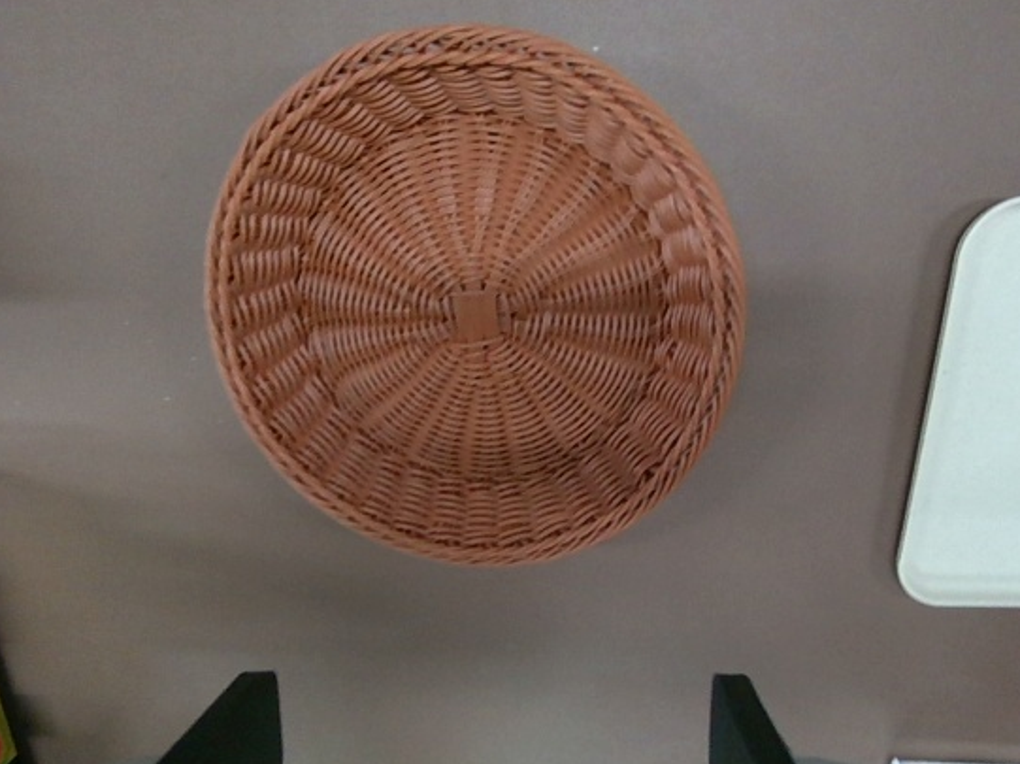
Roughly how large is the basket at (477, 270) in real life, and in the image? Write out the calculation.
Actual span ≈ 28.8 cm
Opposite edges: (476, 27), (476, 563)
Span in the image = 563 − 27 = 536 px
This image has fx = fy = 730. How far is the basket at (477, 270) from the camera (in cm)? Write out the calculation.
Depth = focal length × actual span / span in the image = 730 × 28.8 / 536 = 39.2 cm
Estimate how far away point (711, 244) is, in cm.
36.9
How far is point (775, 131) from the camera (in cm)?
40.1
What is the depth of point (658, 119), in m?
0.348
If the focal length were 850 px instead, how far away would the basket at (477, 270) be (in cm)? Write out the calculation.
Depth = focal length × actual span / span in the image = 850 × 28.8 / 536 = 45.7 cm
